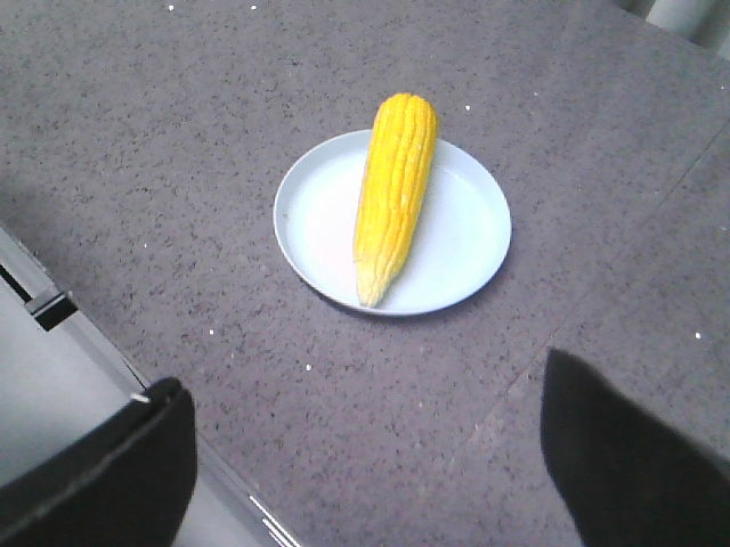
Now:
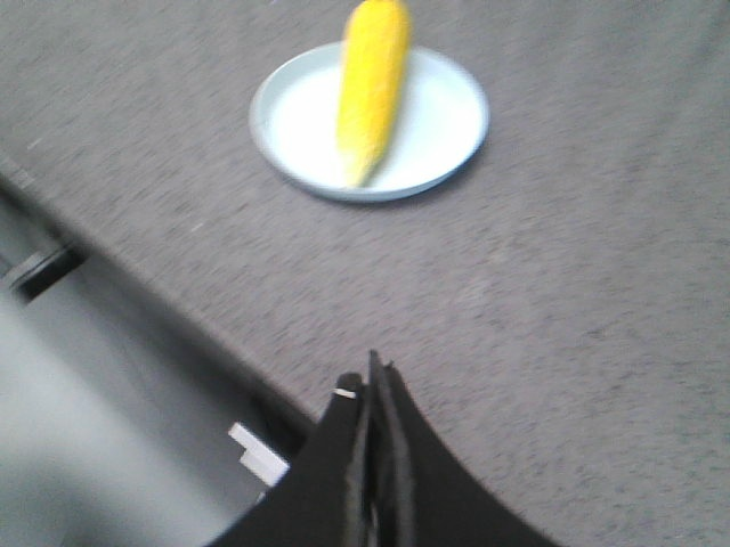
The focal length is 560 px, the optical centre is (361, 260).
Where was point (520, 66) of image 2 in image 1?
[550, 160]
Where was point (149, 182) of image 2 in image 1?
[166, 277]
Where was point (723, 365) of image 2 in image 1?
out of view
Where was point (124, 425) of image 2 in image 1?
hidden
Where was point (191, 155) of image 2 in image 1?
[209, 246]
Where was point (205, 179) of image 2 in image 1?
[223, 276]
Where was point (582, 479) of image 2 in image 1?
out of view
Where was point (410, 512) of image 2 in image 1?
on the gripper
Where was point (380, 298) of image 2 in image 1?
[392, 430]
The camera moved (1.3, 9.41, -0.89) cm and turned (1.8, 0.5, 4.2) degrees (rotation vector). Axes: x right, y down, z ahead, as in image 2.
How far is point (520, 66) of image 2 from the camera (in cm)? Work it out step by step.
Same point in image 1: (550, 160)
Lens distortion: small
Without the rotation = (550, 160) rotated by (-1.8, -0.5, -4.2) degrees = (536, 165)
Disparity in y = 165 - 66 = 99 px
Pixels from centre = 165 - 260 = -95 px
Depth = (focal length × move down - pixels from centre × move ahead) / disparity = (560 × 9.41 - (-95) × (-0.89)) / 99 = (5269.6 - 84.55) / 99 = 5185.05 / 99 = 52.4 cm
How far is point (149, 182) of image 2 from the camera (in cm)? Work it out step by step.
Same point in image 1: (166, 277)
Lens distortion: small
Without the rotation = (166, 277) rotated by (-1.8, -0.5, -4.2) degrees = (163, 309)
Disparity in y = 309 - 182 = 127 px
Pixels from centre = 309 - 260 = 49 px
Depth = (focal length × move down - pixels from centre × move ahead) / disparity = (560 × 9.41 - 49 × (-0.89)) / 127 = (5269.6 - (-43.61)) / 127 = 5313.21 / 127 = 41.8 cm
